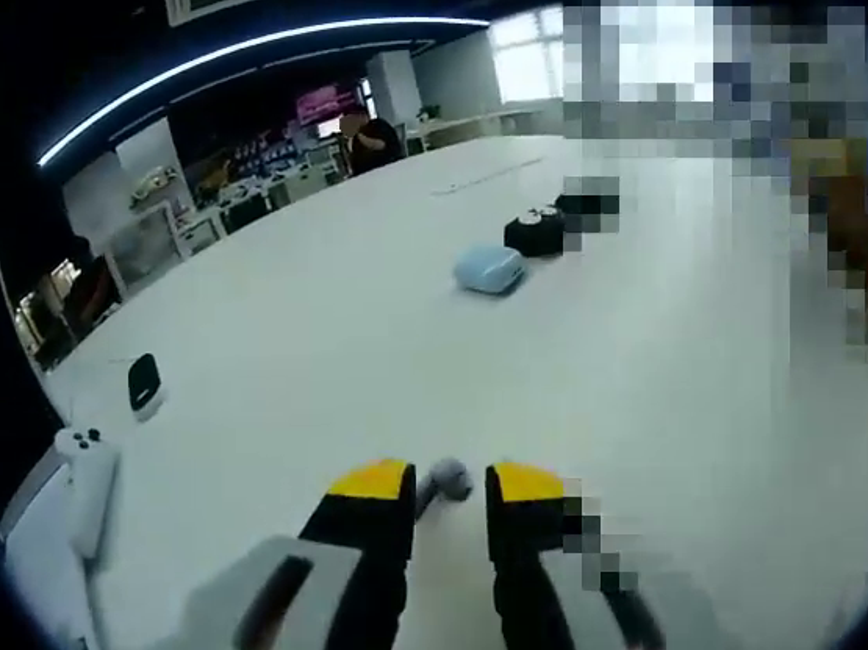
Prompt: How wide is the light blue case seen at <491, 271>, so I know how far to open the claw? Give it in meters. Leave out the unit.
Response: 0.054

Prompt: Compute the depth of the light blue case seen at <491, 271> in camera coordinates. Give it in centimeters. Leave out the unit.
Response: 24.0

